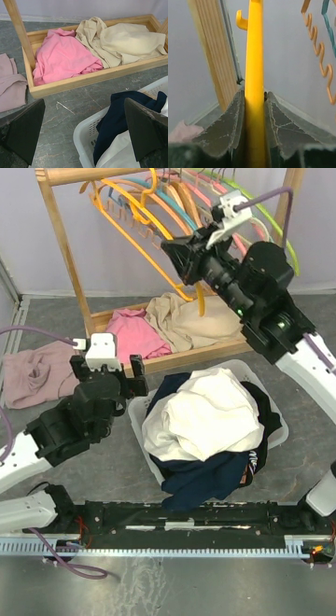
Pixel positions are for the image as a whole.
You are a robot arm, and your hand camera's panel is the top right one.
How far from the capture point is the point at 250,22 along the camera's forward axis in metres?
0.163

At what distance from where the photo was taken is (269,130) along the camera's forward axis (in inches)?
3.88

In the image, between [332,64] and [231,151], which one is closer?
[231,151]

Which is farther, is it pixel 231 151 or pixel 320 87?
pixel 320 87

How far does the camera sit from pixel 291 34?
0.651m

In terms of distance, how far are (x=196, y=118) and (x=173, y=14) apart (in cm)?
35.0

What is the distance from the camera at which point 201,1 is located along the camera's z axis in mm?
345

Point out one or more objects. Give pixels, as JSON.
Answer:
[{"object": "yellow hanger", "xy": [254, 32]}]

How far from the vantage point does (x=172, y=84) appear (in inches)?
31.88

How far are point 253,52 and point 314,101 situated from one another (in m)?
0.611

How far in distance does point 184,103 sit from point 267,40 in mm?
372

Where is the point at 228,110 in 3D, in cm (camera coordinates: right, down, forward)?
(-1.1, 1.2, 11.5)

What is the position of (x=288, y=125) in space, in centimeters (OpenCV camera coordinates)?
(1.4, 1.6, 9.6)

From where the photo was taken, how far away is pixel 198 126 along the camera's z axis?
81.1cm

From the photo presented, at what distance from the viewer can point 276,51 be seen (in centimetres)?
74.1

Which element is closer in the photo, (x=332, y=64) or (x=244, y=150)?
(x=244, y=150)

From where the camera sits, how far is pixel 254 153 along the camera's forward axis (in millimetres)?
109

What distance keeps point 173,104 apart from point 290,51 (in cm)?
43.4
